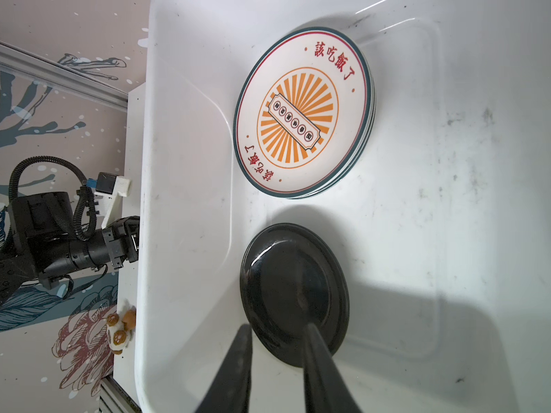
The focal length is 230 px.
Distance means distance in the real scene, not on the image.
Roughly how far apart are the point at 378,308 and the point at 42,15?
2.230ft

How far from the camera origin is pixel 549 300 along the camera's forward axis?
165 mm

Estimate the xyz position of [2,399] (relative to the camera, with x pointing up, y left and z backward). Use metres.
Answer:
(-0.387, 0.587, -0.508)

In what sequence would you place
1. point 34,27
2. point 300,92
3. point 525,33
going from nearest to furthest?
point 525,33
point 300,92
point 34,27

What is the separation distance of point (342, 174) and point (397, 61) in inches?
4.74

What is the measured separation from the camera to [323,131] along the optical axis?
0.838 ft

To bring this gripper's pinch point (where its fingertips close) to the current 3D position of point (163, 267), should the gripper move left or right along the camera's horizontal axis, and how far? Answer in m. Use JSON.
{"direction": "left", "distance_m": 0.118}

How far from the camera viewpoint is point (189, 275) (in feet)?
0.892

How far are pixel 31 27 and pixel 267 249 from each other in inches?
23.34

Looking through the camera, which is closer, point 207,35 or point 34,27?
point 207,35

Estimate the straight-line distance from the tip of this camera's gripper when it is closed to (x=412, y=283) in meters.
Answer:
0.181

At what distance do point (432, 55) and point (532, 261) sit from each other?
18.1cm

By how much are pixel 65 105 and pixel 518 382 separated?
885 millimetres

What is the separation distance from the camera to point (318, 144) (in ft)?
0.848

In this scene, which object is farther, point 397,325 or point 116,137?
point 116,137

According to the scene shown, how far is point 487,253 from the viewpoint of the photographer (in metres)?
0.185

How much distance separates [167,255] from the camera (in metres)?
0.252

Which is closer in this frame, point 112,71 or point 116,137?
point 112,71

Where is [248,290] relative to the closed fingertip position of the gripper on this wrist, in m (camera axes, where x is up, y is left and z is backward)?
(-0.054, 0.035, -0.212)

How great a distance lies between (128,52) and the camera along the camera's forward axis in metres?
0.490

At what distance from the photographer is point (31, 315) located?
539 millimetres

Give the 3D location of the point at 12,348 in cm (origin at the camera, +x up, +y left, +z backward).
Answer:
(-29.1, 57.8, -51.8)

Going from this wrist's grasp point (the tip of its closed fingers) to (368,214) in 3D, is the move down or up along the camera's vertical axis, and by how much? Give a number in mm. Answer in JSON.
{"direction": "up", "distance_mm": 42}

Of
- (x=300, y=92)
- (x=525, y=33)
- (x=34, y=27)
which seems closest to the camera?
(x=525, y=33)

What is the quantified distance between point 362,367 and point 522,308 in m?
0.146

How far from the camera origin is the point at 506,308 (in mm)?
178

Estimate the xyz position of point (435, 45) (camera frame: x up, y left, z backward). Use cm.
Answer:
(14.1, -14.9, -21.3)
